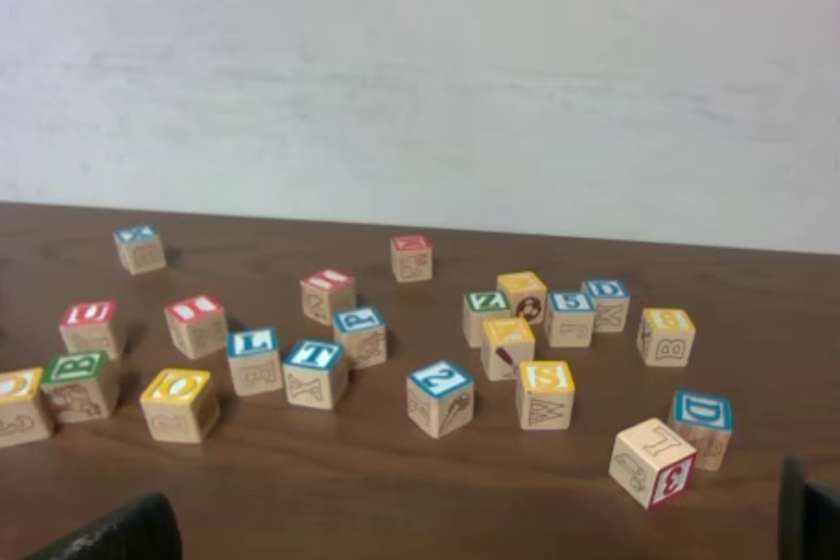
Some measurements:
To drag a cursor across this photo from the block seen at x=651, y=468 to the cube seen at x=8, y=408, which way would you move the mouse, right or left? left
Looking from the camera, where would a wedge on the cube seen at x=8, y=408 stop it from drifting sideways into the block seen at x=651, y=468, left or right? right
